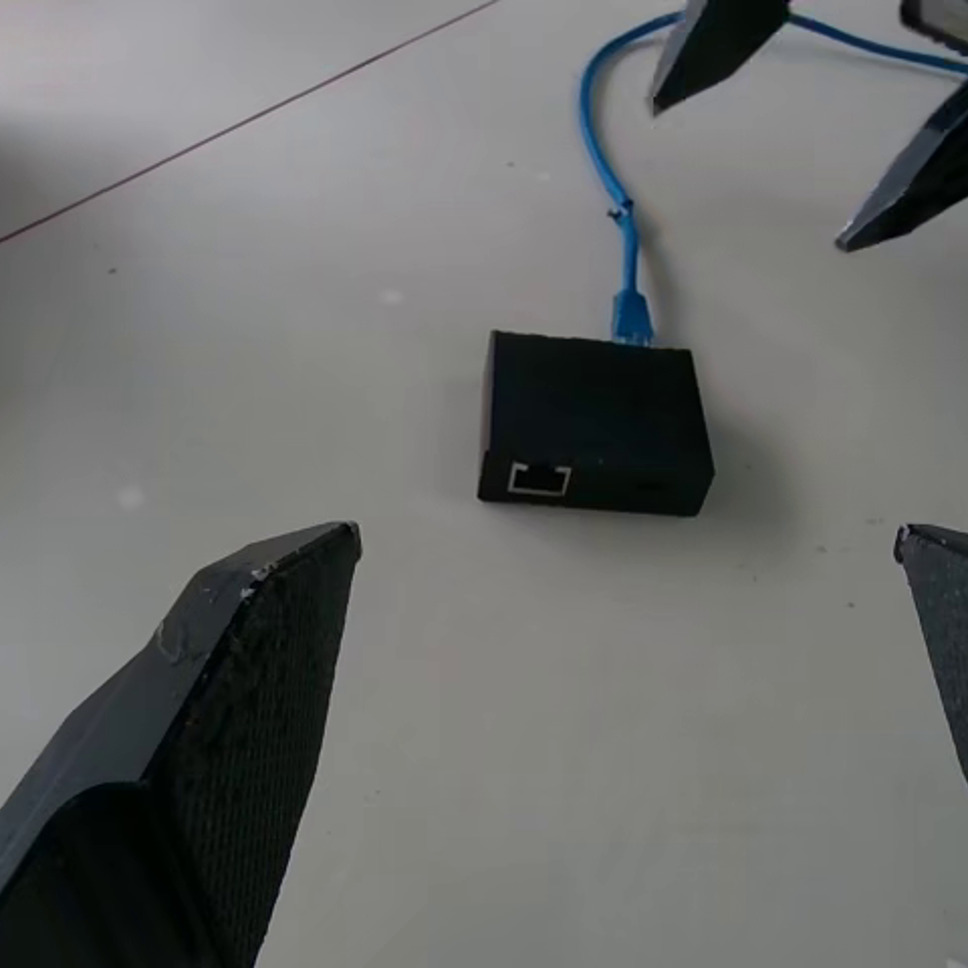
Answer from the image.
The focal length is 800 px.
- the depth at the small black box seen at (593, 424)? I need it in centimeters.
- 20.6 cm
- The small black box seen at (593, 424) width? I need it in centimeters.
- 5.9 cm
